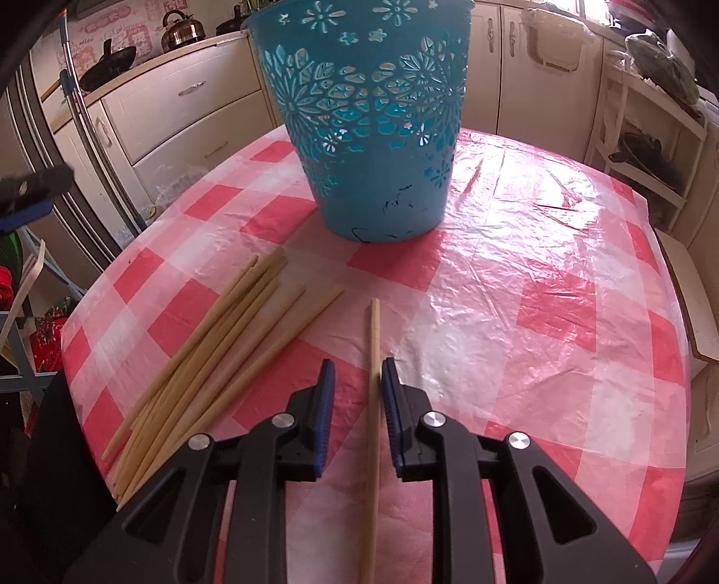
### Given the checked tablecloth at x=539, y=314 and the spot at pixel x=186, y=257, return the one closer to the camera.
checked tablecloth at x=539, y=314

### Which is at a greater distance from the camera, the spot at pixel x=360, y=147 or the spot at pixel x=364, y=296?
spot at pixel x=364, y=296

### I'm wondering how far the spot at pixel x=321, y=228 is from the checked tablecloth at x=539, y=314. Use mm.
161

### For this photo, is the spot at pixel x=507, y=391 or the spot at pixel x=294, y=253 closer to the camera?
spot at pixel x=507, y=391

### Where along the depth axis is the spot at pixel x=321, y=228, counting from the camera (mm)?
202

